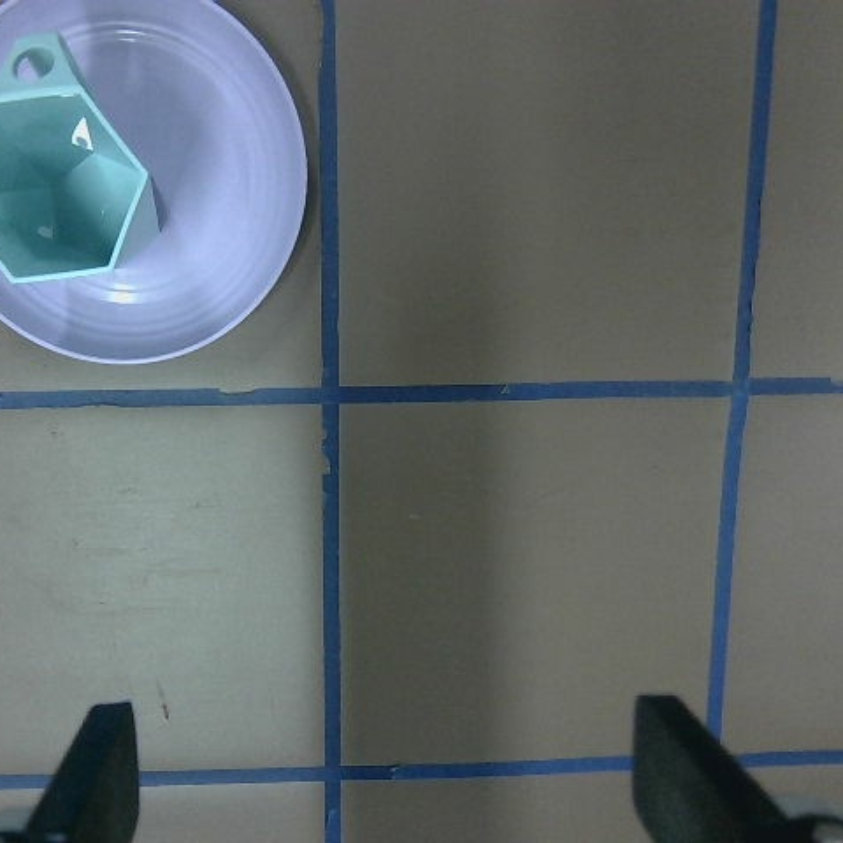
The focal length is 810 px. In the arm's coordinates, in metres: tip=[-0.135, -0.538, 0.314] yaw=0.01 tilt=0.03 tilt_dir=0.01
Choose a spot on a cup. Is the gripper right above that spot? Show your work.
Cup: at (50, 195)
Going straight down, the gripper lands at: (323, 460)
Offset right in the image: about -0.149 m
Offset up in the image: about 0.153 m
Image right, in the arm's axes = (cos(yaw), sin(yaw)) = (cos(0.01), sin(0.01)) = (1.000, 0.010)
Image up, in the arm's axes = (-sin(yaw), cos(yaw)) = (-0.010, 1.000)
Move = offset right * image right + offset up * image up = -0.149 * (1.000, 0.010) + 0.153 * (-0.010, 1.000) = (-0.151, 0.152) m
Target = tip + move = (-0.135, -0.538) + (-0.151, 0.152) = (-0.286, -0.386) m
Distance to move = sqrt((-0.151)^2 + 0.152^2) = 0.214 m
Lined up (within 0.02 m)? 0.214 >= 0.02, so no
